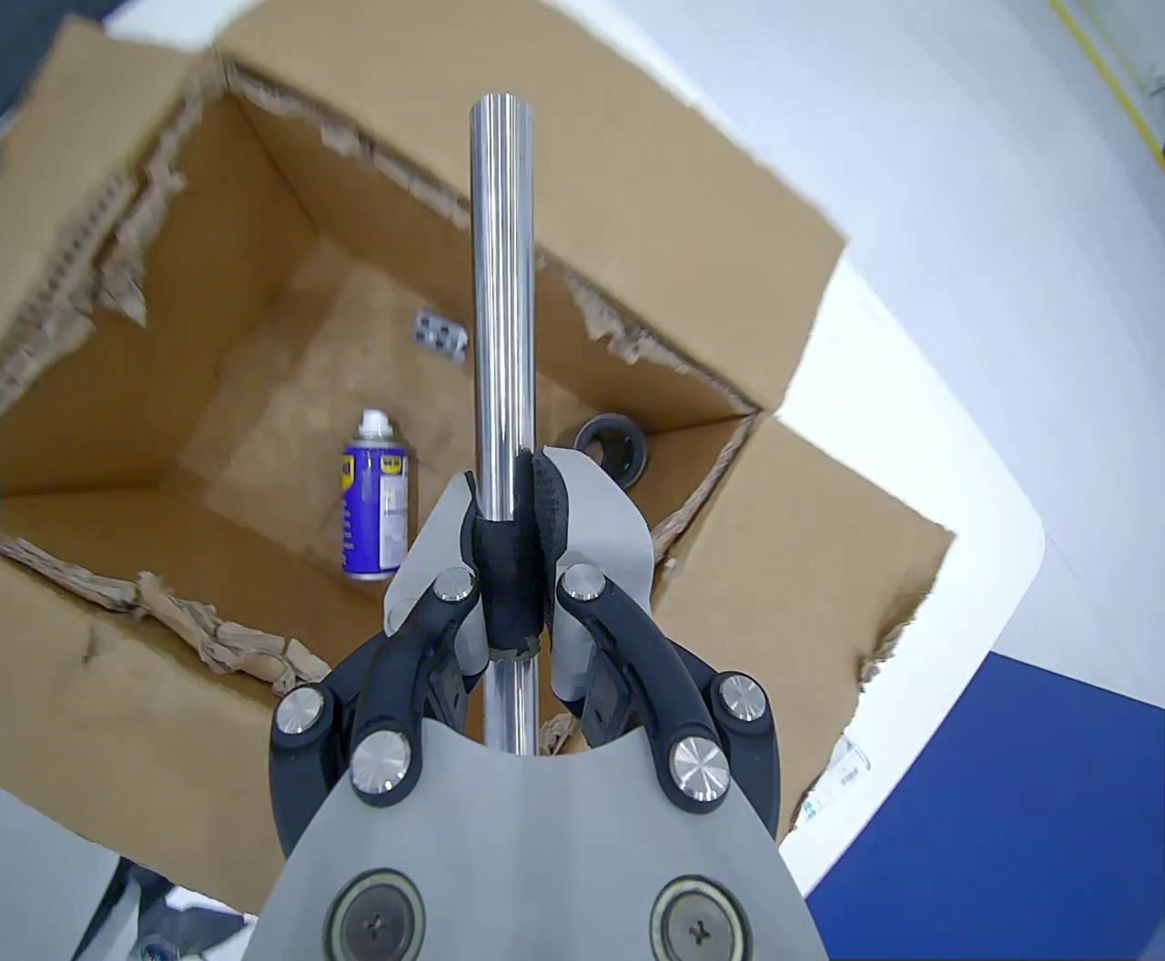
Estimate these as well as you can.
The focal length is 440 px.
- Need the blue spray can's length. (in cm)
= 11.7
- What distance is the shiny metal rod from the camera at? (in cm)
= 10.6
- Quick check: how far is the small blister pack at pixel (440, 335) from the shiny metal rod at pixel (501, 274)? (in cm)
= 24.0
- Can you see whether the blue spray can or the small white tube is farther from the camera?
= small white tube
